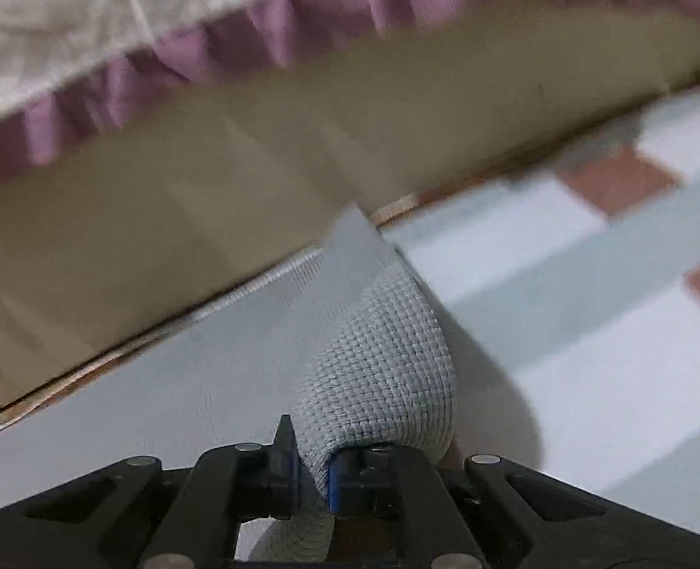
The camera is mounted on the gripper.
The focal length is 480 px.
Relative to the camera, is pixel (136, 496) nearer than pixel (203, 10)? Yes or no?
Answer:
Yes.
Compute the depth of pixel (160, 413) in camera coordinates. Give it in inches. Reply in plain English.
Answer:
Estimated at 11.2 inches.
I need to know: is pixel (535, 276) nearer the camera than pixel (390, 93) is? Yes or no?
Answer:
Yes.
Let me know the depth of pixel (579, 436). Give it in inches. Reply in plain English.
Answer:
Looks like 6.5 inches.
How long would a straight line from pixel (535, 276) to pixel (160, 413) be? Give it in inches. Reply in plain English.
Answer:
9.2 inches or so.
What's the z-distance of pixel (143, 85) from the camera? Give it in inches. Reply in plain English.
Answer:
Its depth is about 11.3 inches.
How far apart are pixel (203, 10) and pixel (136, 496) in real space, point to point? Give it in inches. Reply in plain English.
Answer:
Roughly 11.4 inches in a straight line.
How far do you reckon pixel (579, 436) is from pixel (390, 93)? Give it in inches. Reply in plain English.
Answer:
They're about 9.9 inches apart.
